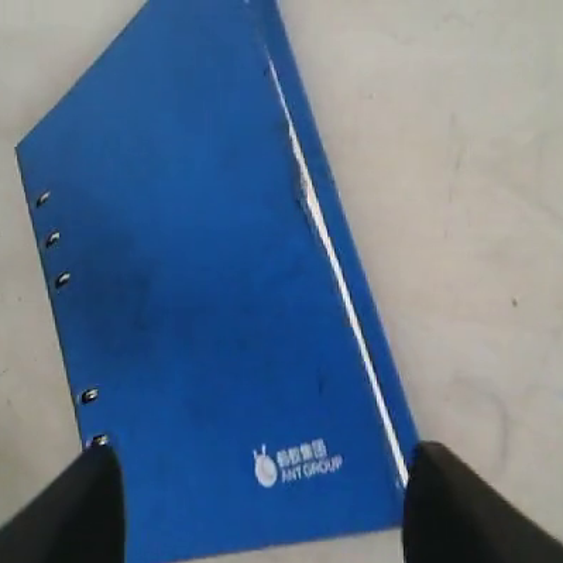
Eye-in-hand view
Considering only the image's vertical axis, to reach the blue cover seen at (179, 186), which way does the small white logo seen at (267, 471) need to move?
[A] down [B] up
B

Would a person carrying the blue cover seen at (179, 186) over to the small white logo seen at (267, 471) have to move it toward the right or the left side of the photo?
[A] right [B] left
A

If the camera-carrying gripper advances 1.2 in, do the fingertips stop short of the point even with the small white logo seen at (267, 471)?
[A] Yes [B] No
A

